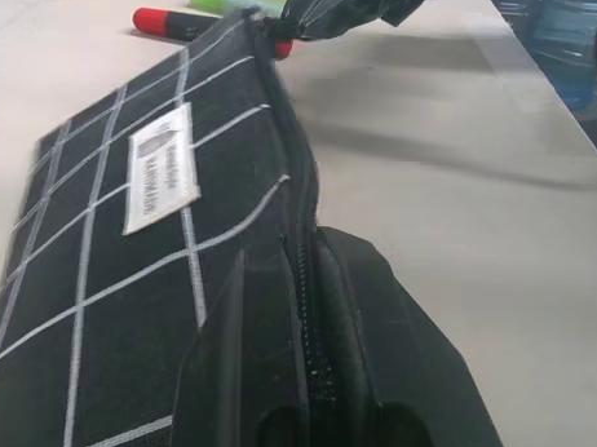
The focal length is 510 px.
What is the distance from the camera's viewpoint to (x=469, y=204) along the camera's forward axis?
24.9cm

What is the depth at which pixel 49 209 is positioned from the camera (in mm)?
206

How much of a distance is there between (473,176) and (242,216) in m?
0.18

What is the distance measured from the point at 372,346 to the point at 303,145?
0.247ft

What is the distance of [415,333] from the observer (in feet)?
0.22

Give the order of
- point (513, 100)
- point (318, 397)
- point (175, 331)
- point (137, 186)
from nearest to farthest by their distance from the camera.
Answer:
1. point (318, 397)
2. point (175, 331)
3. point (137, 186)
4. point (513, 100)

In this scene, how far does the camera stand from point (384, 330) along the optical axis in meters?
0.07

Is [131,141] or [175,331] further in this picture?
[131,141]

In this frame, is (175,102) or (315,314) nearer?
(315,314)

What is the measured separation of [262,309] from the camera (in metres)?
0.07

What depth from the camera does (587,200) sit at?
0.834 ft

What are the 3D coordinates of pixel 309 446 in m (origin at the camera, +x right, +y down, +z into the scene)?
(0.001, 0.028, 0.064)

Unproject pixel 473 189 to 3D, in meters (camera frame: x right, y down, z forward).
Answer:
(0.085, -0.017, 0.258)

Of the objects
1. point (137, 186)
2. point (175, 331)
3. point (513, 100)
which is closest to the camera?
point (175, 331)

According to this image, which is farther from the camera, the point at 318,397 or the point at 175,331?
the point at 175,331

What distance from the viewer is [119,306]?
0.441 feet

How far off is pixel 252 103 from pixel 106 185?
0.07 m

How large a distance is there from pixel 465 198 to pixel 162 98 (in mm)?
149

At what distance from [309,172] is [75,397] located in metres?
0.08

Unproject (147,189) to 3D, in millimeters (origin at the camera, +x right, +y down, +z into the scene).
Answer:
(-48, -11, 162)

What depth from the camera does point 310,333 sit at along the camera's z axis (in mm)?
72

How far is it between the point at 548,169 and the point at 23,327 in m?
0.25

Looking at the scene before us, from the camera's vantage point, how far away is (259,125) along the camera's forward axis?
14.3 cm
